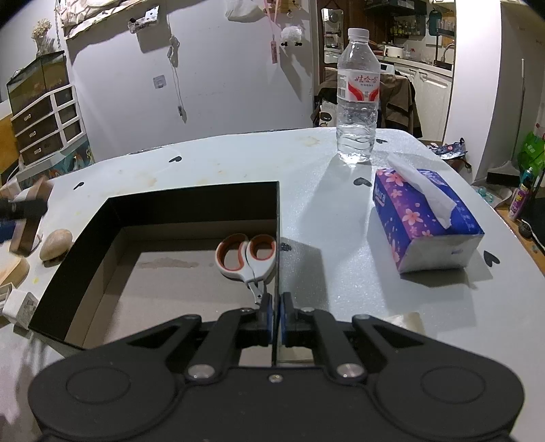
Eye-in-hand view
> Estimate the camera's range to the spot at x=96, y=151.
The camera is 1005 mm from the spot at x=96, y=151.
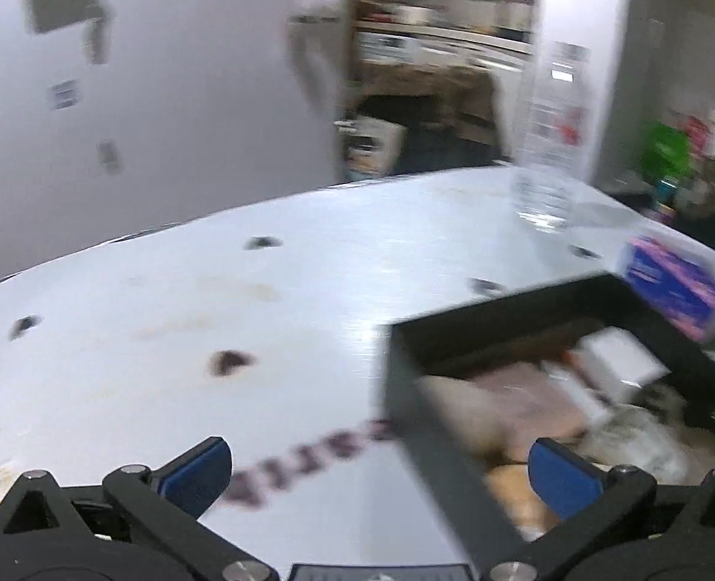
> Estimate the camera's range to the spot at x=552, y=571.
The camera is 55 mm from the spot at x=552, y=571.
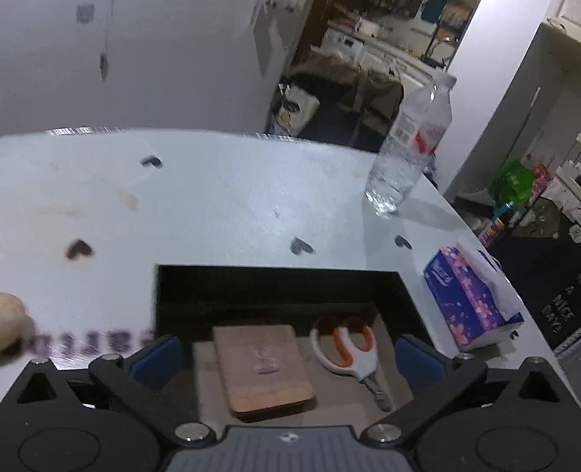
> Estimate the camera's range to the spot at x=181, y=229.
The camera is 325 mm from the spot at x=181, y=229.
